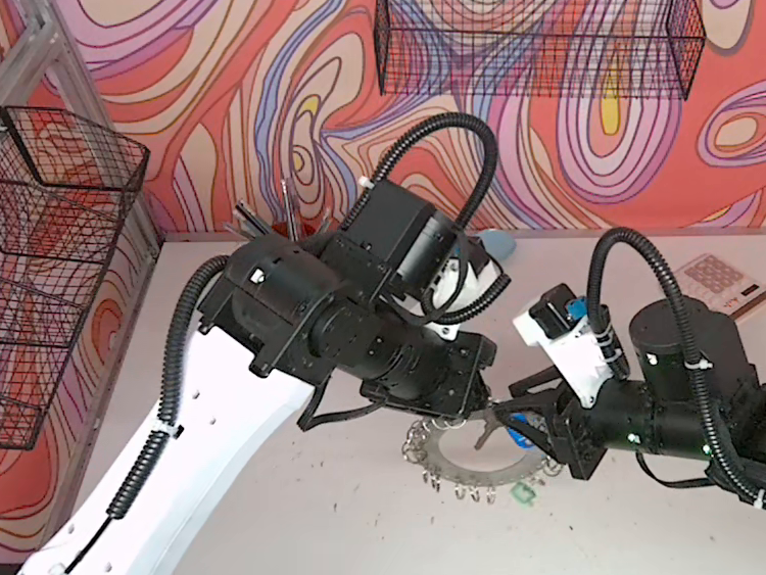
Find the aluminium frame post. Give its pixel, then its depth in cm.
(94, 109), 105.8 cm
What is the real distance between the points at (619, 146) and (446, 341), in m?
0.70
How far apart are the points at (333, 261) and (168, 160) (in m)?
0.81
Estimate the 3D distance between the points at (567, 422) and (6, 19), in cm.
84.7
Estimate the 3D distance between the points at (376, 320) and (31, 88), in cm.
69.7
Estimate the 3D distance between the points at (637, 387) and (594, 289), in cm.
9.7
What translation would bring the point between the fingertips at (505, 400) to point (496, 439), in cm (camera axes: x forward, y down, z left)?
0.4, 3.6, 0.7
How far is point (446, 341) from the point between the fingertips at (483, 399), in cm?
10.2
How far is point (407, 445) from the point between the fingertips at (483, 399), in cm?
10.4
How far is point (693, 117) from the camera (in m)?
1.14
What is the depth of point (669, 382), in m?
0.52
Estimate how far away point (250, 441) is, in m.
0.44
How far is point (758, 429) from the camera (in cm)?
51.5
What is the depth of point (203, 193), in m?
1.21
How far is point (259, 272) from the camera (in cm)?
42.9
